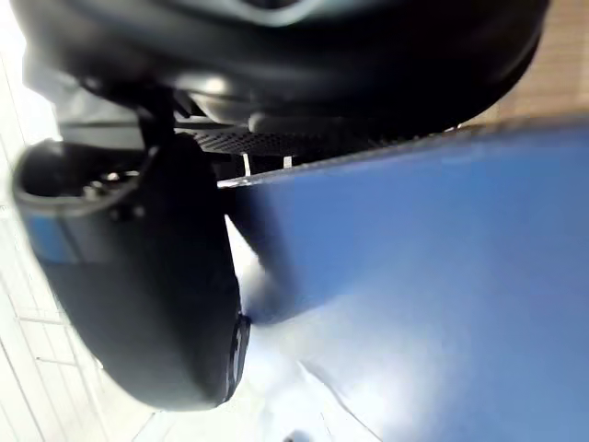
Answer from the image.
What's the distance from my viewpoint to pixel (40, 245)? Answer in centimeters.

4.2 cm

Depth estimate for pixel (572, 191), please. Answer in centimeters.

3.2 cm

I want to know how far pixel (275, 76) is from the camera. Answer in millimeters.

48 mm

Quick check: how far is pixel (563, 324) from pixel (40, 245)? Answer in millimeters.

76 mm

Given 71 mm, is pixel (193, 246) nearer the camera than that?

Yes

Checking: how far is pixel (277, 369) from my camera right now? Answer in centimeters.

9.0 cm

